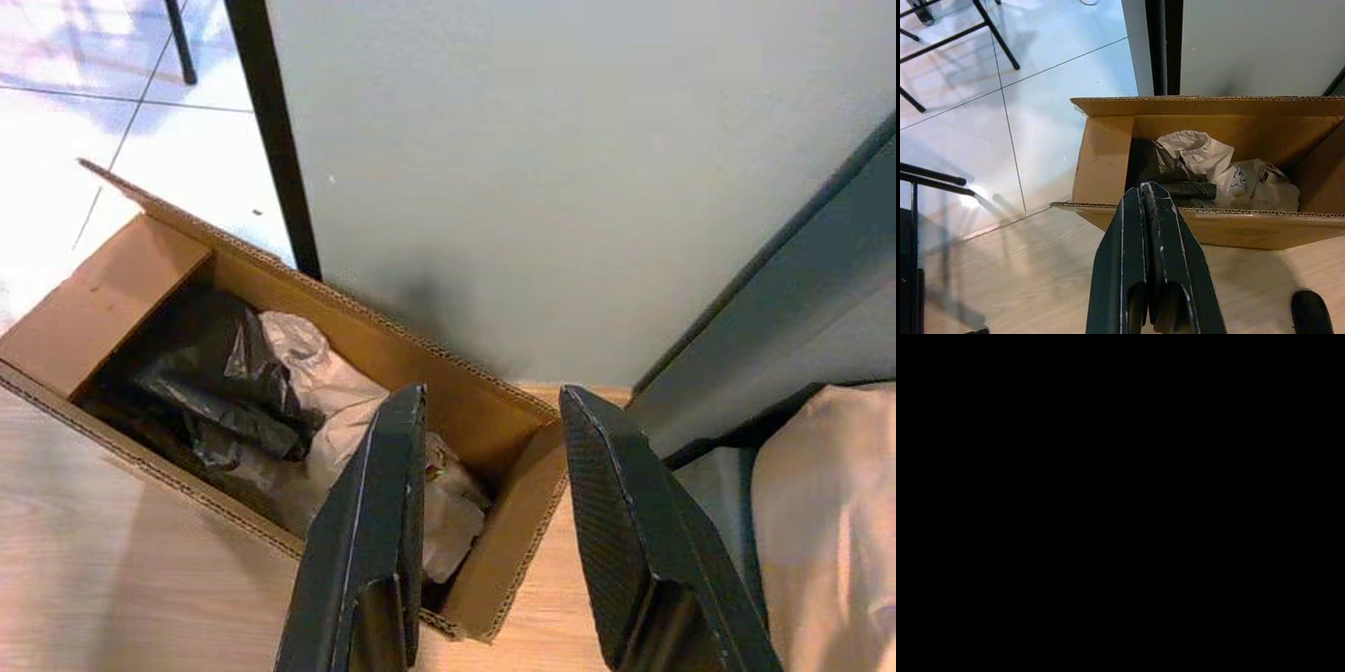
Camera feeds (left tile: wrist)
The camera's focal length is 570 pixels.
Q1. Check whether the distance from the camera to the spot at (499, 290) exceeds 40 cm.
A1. yes

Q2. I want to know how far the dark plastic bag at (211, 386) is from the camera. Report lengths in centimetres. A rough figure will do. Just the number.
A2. 54

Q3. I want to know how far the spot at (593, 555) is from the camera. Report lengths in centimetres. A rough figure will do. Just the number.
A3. 9

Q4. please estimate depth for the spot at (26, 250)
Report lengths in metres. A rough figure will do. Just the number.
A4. 0.88

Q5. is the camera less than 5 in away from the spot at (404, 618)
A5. yes

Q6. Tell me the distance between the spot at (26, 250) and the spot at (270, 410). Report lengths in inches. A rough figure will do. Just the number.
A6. 24

